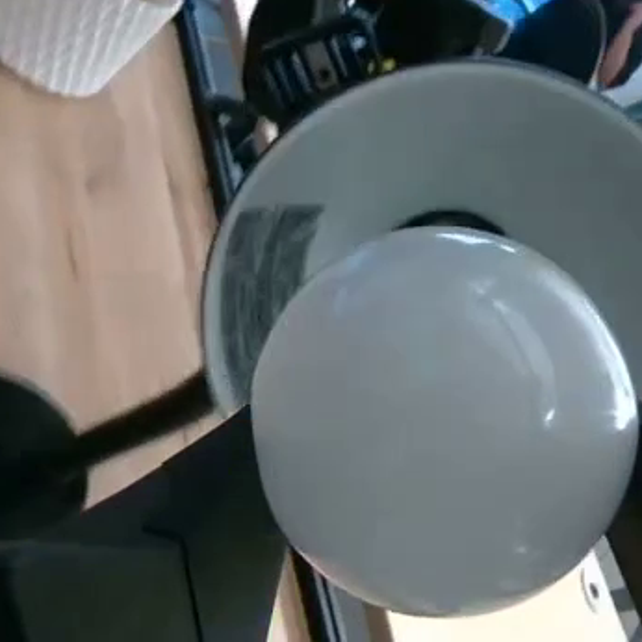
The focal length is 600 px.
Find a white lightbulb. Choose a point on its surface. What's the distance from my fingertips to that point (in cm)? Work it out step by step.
Where the fingertips would meet: at (445, 411), depth ~ 10.9 cm
White lightbulb: at (442, 420), depth ~ 7.5 cm
Ahead = object depth - fingertip depth = 7.5 - 10.9 = -3.4 cm
Right of the fingertips ~ -0.4 cm
Down from the fingertips ~ -0.5 cm
Straight-line distance = sqrt(ahead**2 + right**2 + down**2) = sqrt((-3.4)**2 + (-0.4)**2 + (-0.5)**2) = 3.5 cm
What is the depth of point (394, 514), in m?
0.076
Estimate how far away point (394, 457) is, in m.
0.075
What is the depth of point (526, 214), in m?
0.167
